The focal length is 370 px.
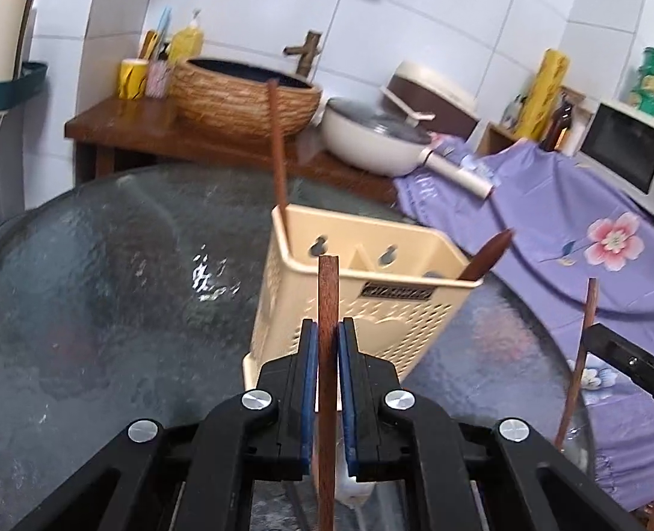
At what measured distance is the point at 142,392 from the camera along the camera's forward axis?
262mm

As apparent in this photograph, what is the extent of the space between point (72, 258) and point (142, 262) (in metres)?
0.086

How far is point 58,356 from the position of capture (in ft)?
0.822

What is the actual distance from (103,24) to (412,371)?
0.961 m

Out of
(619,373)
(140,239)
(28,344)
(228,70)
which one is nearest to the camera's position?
(28,344)

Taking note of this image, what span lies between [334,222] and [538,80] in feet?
4.030

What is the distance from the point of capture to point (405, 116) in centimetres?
91.3

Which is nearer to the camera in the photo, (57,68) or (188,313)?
(188,313)

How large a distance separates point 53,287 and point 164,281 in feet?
0.415

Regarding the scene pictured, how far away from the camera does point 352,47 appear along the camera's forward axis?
41.09 inches

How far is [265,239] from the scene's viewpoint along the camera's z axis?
0.506 m

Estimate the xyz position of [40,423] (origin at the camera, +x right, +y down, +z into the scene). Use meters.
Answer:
(-0.216, 0.126, 0.198)

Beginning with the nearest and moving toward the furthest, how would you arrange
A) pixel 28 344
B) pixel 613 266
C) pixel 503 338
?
pixel 28 344 < pixel 503 338 < pixel 613 266

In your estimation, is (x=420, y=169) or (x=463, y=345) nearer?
(x=463, y=345)

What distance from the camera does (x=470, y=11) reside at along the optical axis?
0.993 meters

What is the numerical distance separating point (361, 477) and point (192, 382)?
0.845ft

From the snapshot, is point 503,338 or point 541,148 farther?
point 541,148

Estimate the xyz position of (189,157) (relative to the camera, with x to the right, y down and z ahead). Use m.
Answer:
(-0.292, -0.224, 0.722)

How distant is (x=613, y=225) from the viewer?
716mm

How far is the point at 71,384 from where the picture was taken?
0.238m

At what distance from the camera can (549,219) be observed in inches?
34.16

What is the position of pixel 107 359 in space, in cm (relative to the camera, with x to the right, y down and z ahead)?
(-18.9, 8.6, 27.3)

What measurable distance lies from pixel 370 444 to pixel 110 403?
259 millimetres
